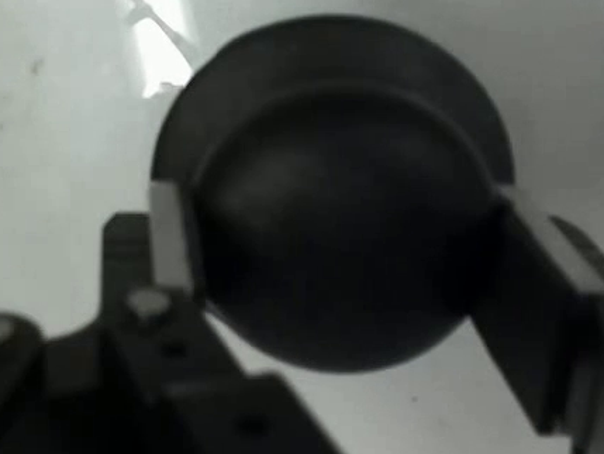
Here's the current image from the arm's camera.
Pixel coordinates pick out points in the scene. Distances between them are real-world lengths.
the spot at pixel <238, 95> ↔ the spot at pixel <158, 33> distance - 2.1 inches
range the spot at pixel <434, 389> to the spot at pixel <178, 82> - 3.7 inches
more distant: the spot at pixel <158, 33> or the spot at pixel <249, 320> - The spot at pixel <158, 33>
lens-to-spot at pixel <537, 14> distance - 8.7 inches
